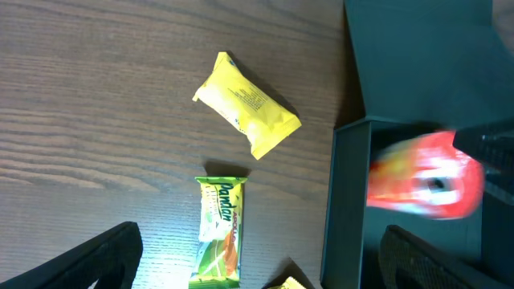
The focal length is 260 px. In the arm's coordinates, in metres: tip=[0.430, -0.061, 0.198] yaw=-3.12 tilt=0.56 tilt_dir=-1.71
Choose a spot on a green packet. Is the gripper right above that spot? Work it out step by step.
Green packet: at (217, 271)
Spot straight below the gripper: (240, 192)
Gap right in the image: about -0.022 m
Gap up in the image: about -0.081 m
Image right, in the arm's axes = (cos(yaw), sin(yaw)) = (cos(-3.12), sin(-3.12)) = (-1.000, -0.022)
Image up, in the arm's axes = (-sin(yaw), cos(yaw)) = (0.022, -1.000)
Move = gap right * image right + gap up * image up = -0.022 * (-1.000, -0.022) + (-0.081) * (0.022, -1.000) = (0.020, 0.081) m
New position = tip + move = (0.430, -0.061) + (0.020, 0.081) = (0.450, 0.020) m
Distance to move = sqrt(0.020^2 + 0.081^2) = 0.083 m
Lined up (within 0.02 m)? 0.083 >= 0.02, so no
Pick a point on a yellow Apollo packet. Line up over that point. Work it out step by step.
Yellow Apollo packet: at (227, 92)
Spot straight below the gripper: (240, 192)
Gap right in the image: about -0.015 m
Gap up in the image: about 0.105 m
Image right, in the arm's axes = (cos(yaw), sin(yaw)) = (cos(-3.12), sin(-3.12)) = (-1.000, -0.022)
Image up, in the arm's axes = (-sin(yaw), cos(yaw)) = (0.022, -1.000)
Move = gap right * image right + gap up * image up = -0.015 * (-1.000, -0.022) + 0.105 * (0.022, -1.000) = (0.017, -0.105) m
New position = tip + move = (0.430, -0.061) + (0.017, -0.105) = (0.447, -0.166) m
Distance to move = sqrt(0.017^2 + (-0.105)^2) = 0.106 m
Lined up to begin with (within 0.02 m)? 0.106 >= 0.02, so no
